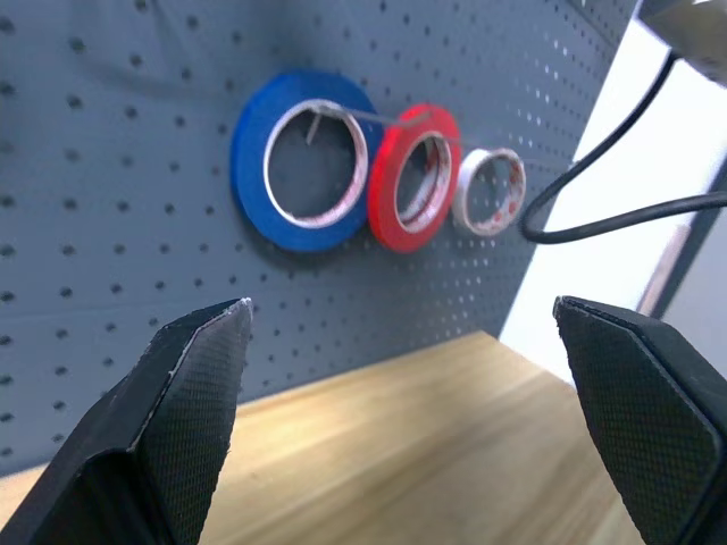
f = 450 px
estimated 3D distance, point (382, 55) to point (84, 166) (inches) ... 8
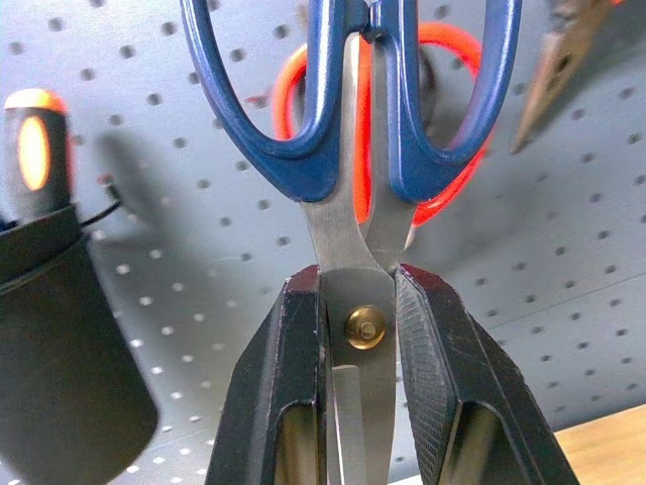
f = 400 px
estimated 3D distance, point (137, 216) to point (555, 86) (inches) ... 10
